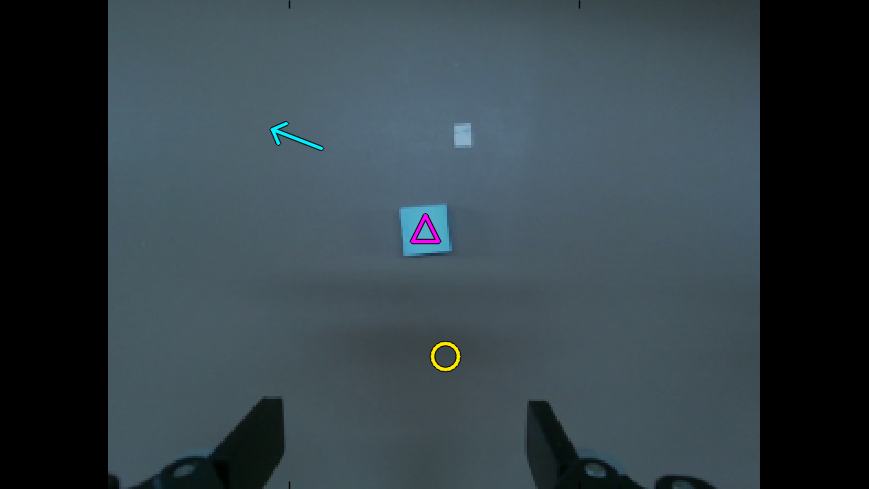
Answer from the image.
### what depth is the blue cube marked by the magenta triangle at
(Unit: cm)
55.2 cm

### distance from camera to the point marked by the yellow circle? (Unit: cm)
60.6 cm

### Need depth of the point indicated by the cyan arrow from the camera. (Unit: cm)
55.7 cm

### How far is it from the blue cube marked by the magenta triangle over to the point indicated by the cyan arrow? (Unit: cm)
24.7 cm

